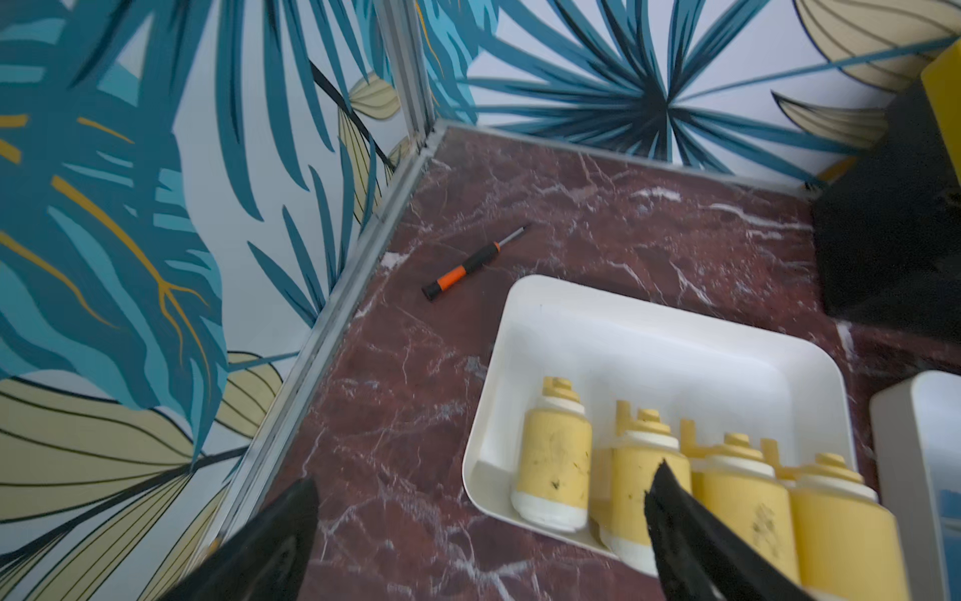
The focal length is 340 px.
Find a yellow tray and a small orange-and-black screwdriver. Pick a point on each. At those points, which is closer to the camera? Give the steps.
Yellow tray: at (487, 478), depth: about 28.1 cm
Small orange-and-black screwdriver: at (469, 266), depth: about 36.0 cm
Compare the depths: 28.1 < 36.0
Closer: yellow tray
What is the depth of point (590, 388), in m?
0.31
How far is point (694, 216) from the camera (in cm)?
38.6
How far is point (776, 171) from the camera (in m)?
0.41
